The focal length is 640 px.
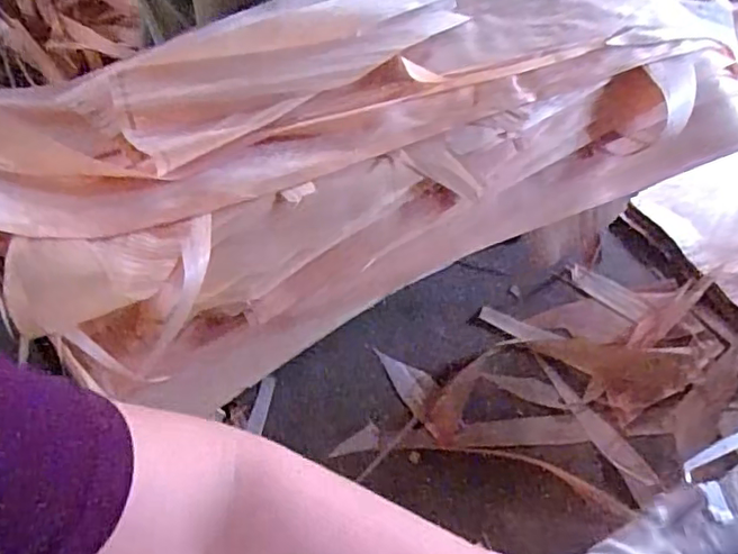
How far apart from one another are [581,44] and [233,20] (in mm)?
595

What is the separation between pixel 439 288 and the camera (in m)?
1.418

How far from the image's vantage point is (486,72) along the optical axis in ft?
3.404

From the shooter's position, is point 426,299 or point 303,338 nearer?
point 303,338

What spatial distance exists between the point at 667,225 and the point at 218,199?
1.140 meters

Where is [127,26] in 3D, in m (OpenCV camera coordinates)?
(-0.542, -0.562, 1.382)

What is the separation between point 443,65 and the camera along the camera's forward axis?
1.029 metres

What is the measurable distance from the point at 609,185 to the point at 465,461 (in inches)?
23.13

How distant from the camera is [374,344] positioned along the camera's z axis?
4.308 feet

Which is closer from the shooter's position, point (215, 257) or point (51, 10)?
point (215, 257)

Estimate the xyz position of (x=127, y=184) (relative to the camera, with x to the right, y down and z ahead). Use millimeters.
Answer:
(-315, -120, 819)

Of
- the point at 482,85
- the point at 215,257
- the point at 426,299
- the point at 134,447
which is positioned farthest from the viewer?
the point at 426,299

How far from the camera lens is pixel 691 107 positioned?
115.2 cm

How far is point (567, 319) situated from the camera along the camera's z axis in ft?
4.758

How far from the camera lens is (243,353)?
0.874 meters

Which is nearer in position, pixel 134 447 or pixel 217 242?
pixel 134 447

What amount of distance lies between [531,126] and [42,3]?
4.047 ft

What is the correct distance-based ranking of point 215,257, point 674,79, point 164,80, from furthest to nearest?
point 674,79, point 164,80, point 215,257

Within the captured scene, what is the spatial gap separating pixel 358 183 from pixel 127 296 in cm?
35.8

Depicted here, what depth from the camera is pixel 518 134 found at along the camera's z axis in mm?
1010

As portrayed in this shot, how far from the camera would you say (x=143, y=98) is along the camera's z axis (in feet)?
2.887

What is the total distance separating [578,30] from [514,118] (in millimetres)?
236

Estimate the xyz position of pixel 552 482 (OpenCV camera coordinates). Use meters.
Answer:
(0.349, 0.389, 1.281)
